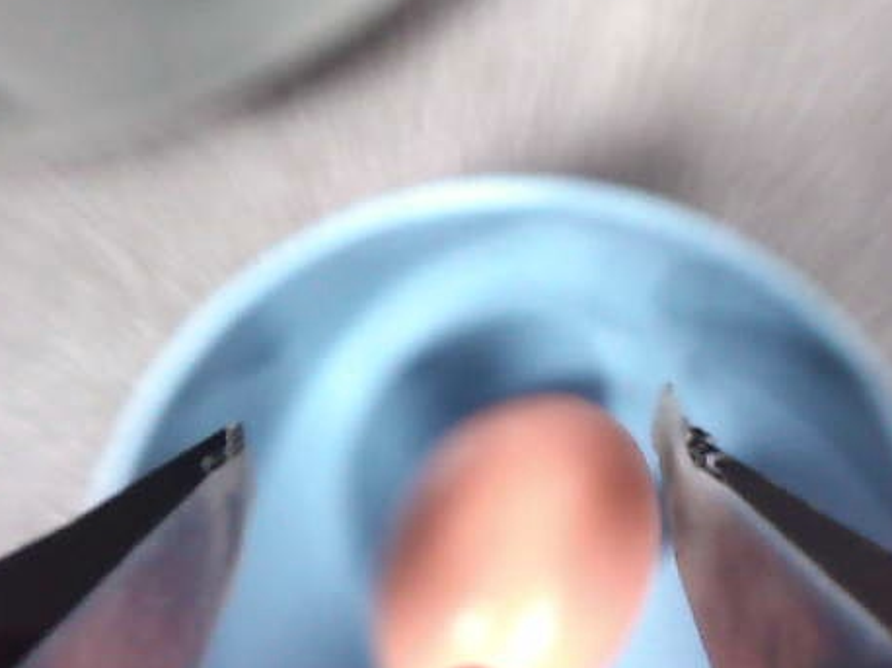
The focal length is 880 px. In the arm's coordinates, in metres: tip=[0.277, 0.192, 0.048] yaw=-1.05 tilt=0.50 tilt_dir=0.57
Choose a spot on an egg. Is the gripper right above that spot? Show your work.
Egg: pixel (522, 544)
Going straight down, the gripper lands at: (460, 444)
Error right in the picture ≈ 0.010 m
Error up in the picture ≈ -0.015 m
Picture right, in the arm's axes = (cos(yaw), sin(yaw)) = (cos(-1.05), sin(-1.05)) = (0.498, -0.867)
Picture up, in the arm's axes = (-sin(yaw), cos(yaw)) = (0.867, 0.498)
Move = error right × picture right + error up × picture up = 0.010 × (0.498, -0.867) + (-0.015) × (0.867, 0.498) = (-0.008, -0.016) m
Goal = tip + move = (0.277, 0.192) + (-0.008, -0.016) = (0.269, 0.176) m
Distance to move = √((-0.008)² + (-0.016)²) = 0.018 m
Lined up (within 0.02 m)? 0.018 < 0.02, so yes
